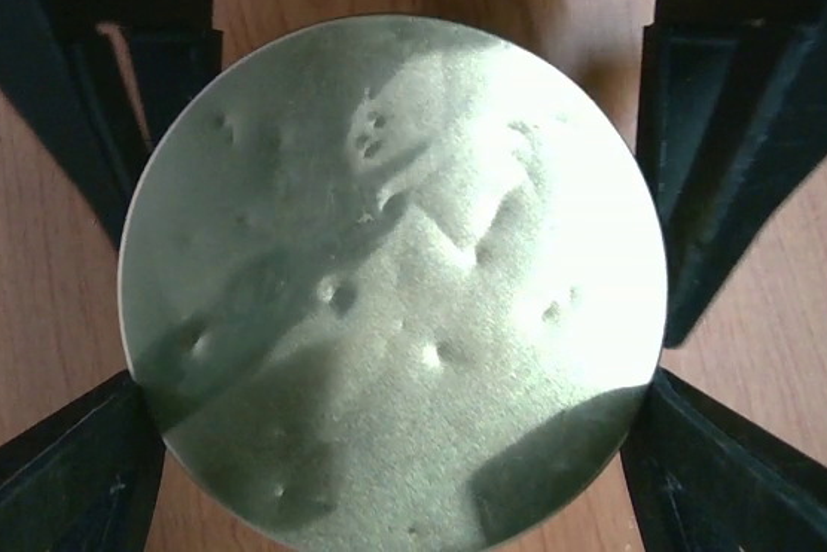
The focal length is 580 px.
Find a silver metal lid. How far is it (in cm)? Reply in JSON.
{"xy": [391, 258], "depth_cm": 8.8}
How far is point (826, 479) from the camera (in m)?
0.059
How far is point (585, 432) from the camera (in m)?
0.085
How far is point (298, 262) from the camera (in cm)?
8.8
